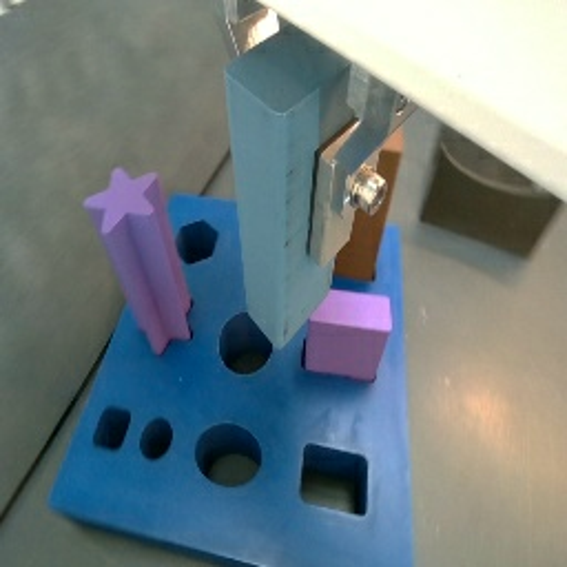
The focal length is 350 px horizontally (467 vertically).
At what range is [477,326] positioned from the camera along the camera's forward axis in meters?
0.337

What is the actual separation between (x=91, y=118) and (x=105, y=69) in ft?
0.153

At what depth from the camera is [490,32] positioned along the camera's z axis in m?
0.065

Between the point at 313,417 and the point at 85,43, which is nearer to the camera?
the point at 313,417

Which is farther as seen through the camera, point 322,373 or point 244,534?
point 322,373

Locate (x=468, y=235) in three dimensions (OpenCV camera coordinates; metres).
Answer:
(0.218, -0.043, 0.391)

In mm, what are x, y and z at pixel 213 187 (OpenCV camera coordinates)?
(-79, -93, 437)

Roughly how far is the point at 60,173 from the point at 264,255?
26.0 cm

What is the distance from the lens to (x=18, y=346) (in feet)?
0.910

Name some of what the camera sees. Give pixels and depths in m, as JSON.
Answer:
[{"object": "pink block", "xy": [348, 335], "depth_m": 0.226}, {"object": "board", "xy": [264, 435], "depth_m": 0.240}, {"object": "purple star post", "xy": [145, 258], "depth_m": 0.220}]

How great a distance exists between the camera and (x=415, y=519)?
0.258m

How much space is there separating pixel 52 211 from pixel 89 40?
0.476 ft

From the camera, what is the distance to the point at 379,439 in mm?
237

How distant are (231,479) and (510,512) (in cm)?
21.3

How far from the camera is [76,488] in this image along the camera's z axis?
224 mm

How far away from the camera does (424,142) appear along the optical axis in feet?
1.565

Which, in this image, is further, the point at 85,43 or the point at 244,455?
the point at 85,43

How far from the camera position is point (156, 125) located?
39.0cm
